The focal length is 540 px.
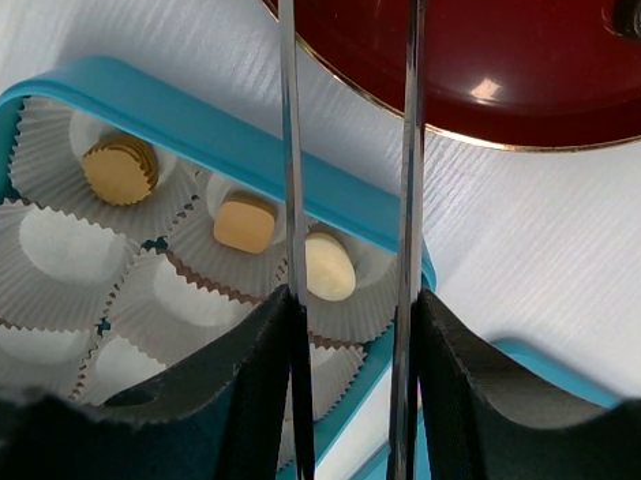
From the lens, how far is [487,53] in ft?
0.738

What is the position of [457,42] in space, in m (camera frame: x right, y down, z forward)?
(0.059, -0.085, 0.223)

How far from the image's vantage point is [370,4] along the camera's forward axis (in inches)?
8.52

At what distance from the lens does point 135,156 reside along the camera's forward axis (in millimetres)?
236

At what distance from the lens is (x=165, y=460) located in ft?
0.169

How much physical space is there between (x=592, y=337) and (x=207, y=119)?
24.5 centimetres

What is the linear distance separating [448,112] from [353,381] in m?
0.143

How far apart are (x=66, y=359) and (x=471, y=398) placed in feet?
0.894

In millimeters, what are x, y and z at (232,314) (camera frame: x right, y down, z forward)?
(-47, 40, 294)

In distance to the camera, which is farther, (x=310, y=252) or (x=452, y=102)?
(x=310, y=252)

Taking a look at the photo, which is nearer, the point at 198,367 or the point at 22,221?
the point at 198,367

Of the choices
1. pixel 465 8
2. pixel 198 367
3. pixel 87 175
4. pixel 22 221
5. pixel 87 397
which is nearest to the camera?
pixel 198 367

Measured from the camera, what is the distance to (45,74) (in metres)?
0.196

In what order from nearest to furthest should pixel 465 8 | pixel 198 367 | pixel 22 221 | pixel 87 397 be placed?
pixel 198 367 → pixel 465 8 → pixel 22 221 → pixel 87 397

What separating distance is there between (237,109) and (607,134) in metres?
0.164

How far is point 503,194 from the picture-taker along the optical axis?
26.0 cm

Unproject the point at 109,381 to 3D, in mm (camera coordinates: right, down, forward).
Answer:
(-118, 79, 311)

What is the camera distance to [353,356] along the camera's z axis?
0.894 feet

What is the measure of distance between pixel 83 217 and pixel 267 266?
0.084 m

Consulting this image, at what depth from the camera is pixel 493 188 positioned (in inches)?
10.19

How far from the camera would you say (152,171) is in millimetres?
243
